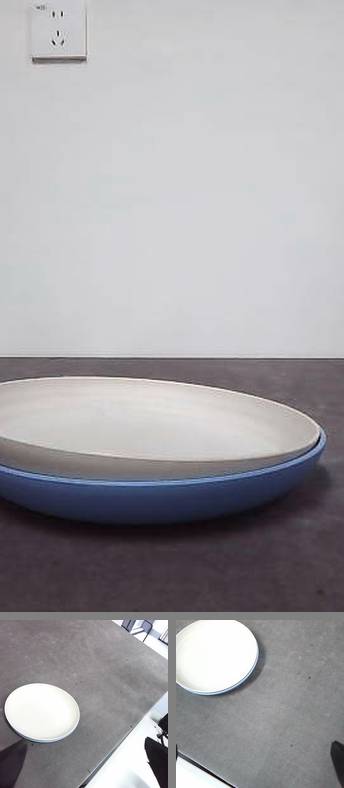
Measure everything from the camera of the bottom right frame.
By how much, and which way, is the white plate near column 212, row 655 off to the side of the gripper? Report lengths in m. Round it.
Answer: Left: 0.10m.
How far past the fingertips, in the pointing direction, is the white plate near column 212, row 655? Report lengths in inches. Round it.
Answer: 15in.
